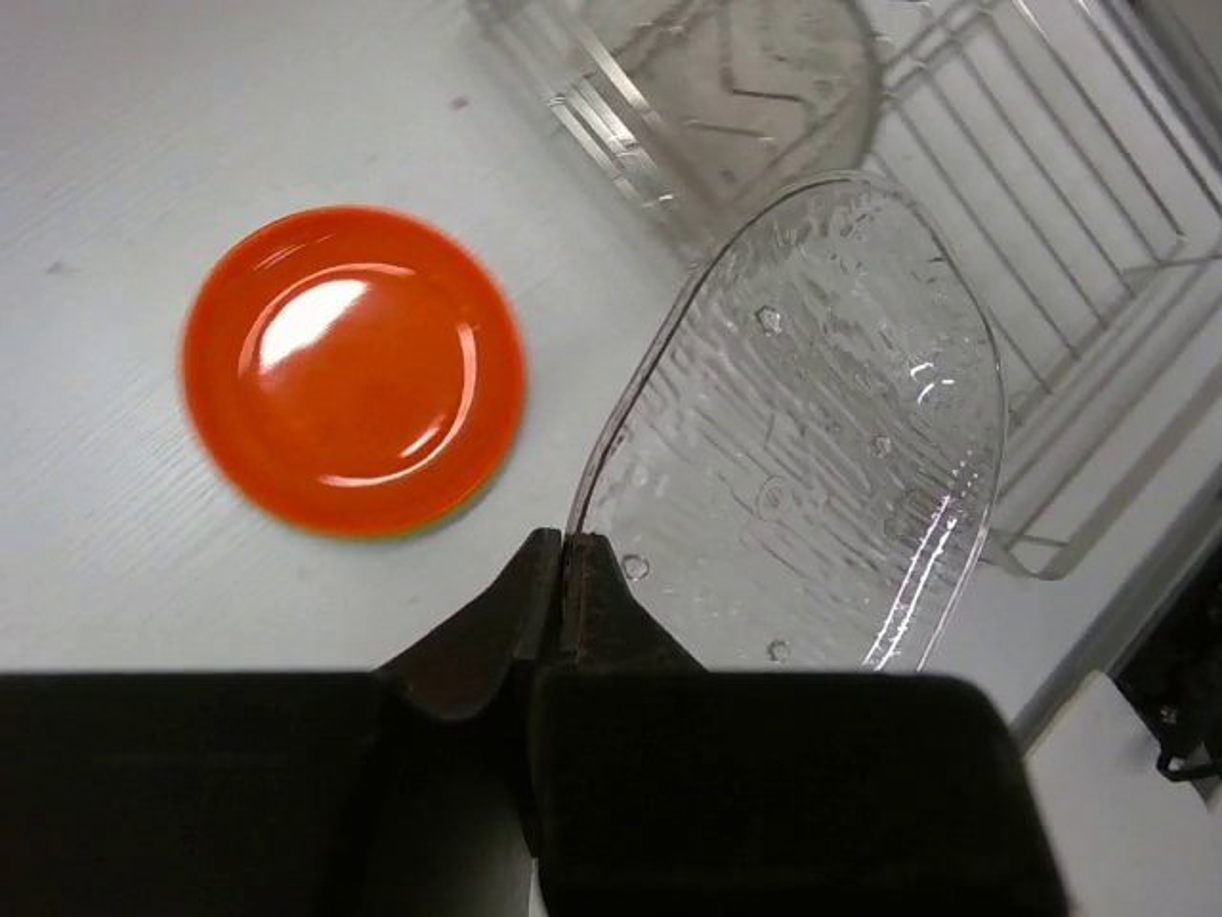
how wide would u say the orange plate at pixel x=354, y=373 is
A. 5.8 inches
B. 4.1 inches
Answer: A
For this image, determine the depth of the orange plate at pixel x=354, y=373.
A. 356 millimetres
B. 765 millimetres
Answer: A
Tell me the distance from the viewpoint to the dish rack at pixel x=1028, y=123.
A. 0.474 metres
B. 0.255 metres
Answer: A
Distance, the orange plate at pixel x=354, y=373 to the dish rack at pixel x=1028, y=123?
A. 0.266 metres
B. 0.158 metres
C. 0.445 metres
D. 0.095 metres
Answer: C
